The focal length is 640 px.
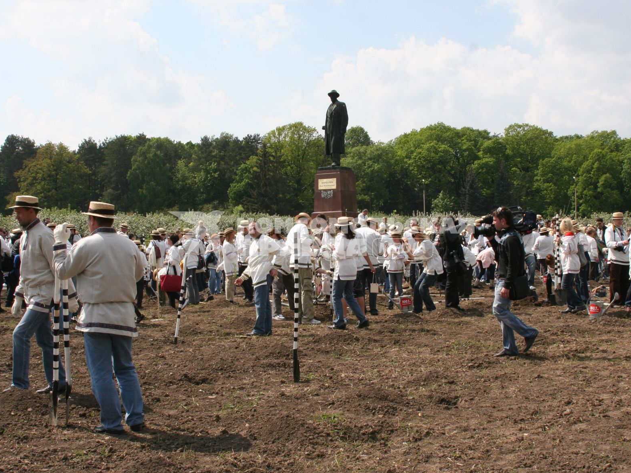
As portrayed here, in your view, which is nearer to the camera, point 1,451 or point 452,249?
point 1,451

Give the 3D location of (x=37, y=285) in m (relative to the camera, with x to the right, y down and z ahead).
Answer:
(-2.80, 0.49, 6.52)

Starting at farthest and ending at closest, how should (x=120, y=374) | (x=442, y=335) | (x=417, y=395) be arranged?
(x=442, y=335), (x=417, y=395), (x=120, y=374)

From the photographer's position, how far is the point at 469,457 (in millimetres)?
5051

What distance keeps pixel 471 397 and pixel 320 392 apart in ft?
5.33

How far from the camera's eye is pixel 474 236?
8766mm

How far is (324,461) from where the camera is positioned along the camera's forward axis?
16.6 ft

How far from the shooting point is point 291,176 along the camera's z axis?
7841 centimetres

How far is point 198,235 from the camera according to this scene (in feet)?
59.5

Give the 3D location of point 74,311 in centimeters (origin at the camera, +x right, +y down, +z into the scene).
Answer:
(-254, 79, 681)

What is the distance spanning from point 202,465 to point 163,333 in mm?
6700

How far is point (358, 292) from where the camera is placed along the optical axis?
1244 cm

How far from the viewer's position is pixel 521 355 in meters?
8.84

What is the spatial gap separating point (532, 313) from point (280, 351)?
21.2 ft

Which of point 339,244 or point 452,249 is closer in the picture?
point 339,244

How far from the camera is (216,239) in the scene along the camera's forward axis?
66.5 feet

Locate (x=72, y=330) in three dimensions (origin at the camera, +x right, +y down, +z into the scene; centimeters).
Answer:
(-454, 175, 1210)

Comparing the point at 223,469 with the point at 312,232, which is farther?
the point at 312,232

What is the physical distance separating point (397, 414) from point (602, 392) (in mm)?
2333

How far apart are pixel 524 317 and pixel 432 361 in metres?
4.82

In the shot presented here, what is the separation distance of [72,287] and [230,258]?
28.7 feet

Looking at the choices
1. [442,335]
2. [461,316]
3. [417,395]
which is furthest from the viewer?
[461,316]

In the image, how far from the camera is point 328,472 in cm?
481
